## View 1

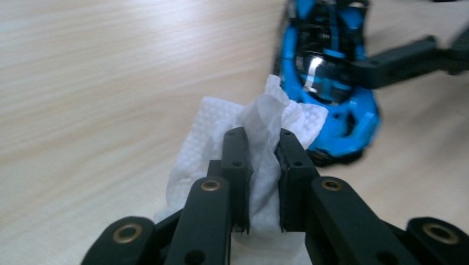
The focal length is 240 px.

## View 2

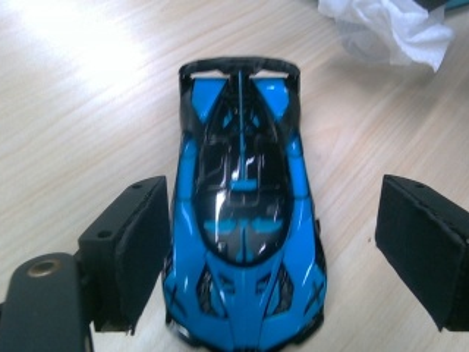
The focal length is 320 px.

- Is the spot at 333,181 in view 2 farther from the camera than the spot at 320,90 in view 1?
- yes
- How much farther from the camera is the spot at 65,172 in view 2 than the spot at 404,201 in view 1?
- 1.5 inches
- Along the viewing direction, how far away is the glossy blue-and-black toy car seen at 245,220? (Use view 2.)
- about 5.5 inches
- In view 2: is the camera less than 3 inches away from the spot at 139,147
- no
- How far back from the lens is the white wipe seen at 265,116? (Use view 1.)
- about 3.5 inches
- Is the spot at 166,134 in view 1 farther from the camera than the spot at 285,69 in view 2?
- no
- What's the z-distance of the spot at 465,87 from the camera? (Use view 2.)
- about 8.7 inches
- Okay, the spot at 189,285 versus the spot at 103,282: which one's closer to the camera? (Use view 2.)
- the spot at 103,282
